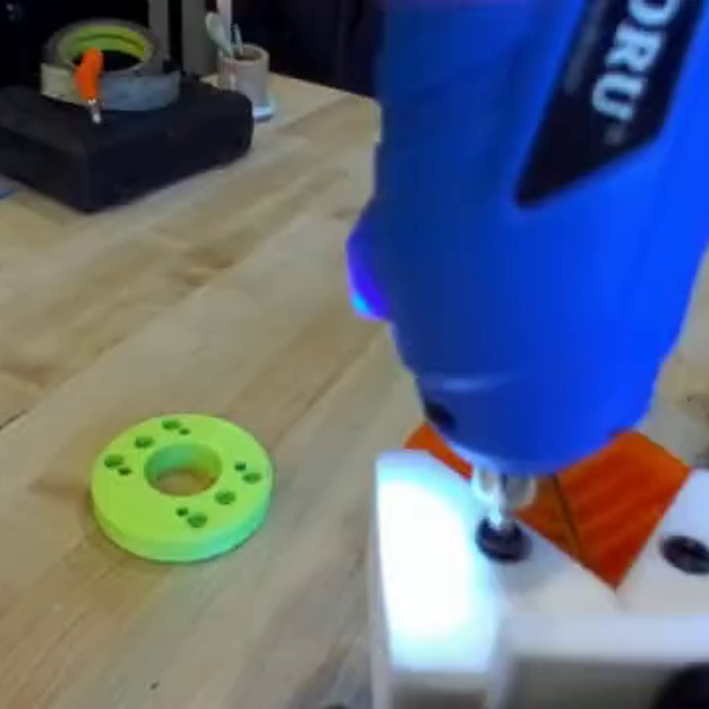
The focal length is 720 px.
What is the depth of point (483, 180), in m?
0.077
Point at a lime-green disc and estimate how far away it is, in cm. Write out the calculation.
Location: (184, 471)
Endpoints: (91, 487), (270, 487)
Size in the image = 270 - 91 = 179 px
Actual size: about 8.6 cm
Distance from the camera = focal length * actual size / size in the image = 720 * 8.6 / 179 = 34.6 cm
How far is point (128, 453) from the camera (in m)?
0.366
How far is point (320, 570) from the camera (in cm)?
34.5
